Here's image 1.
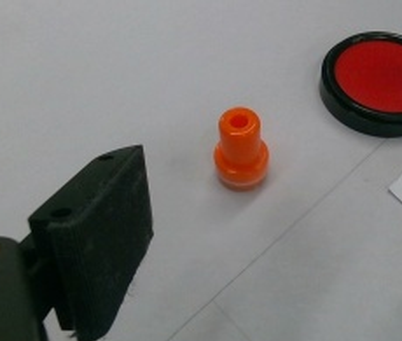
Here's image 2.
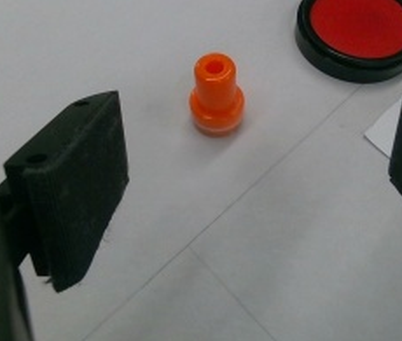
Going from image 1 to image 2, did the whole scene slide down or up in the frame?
up

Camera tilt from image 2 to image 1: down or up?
up

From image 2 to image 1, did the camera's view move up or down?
up

